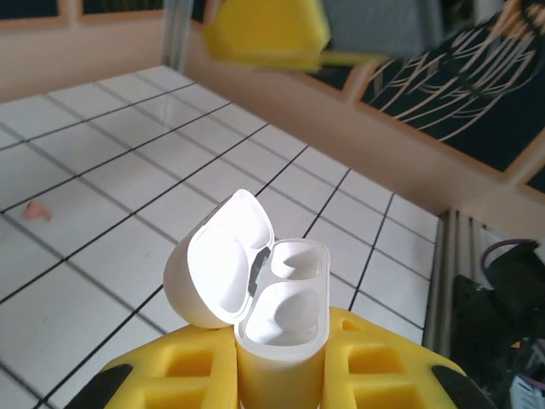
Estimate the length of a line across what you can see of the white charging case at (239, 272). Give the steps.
Actual size ≈ 3.8 cm
Edges: (187, 235), (328, 335)
Size in pixels = √((328 - 187)² + (335 - 235)²) = 173 px
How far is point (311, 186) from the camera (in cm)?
60.8
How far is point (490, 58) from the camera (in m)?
0.56
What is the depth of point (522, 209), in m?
0.65
